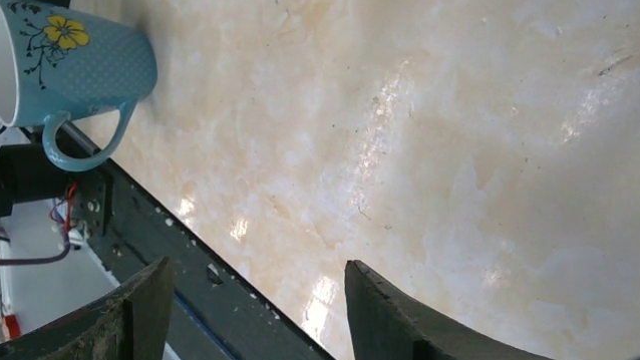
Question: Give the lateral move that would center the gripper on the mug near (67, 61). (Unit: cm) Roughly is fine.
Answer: Roughly 13 centimeters to the left for the mug near (67, 61).

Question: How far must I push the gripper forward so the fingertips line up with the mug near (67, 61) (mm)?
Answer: About 172 millimeters along the axis.

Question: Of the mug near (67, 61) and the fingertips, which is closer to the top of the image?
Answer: The mug near (67, 61) is closer to the top edge than the fingertips.

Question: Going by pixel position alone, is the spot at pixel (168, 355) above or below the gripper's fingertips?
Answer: The spot at pixel (168, 355) appears below the gripper's fingertips in the image.

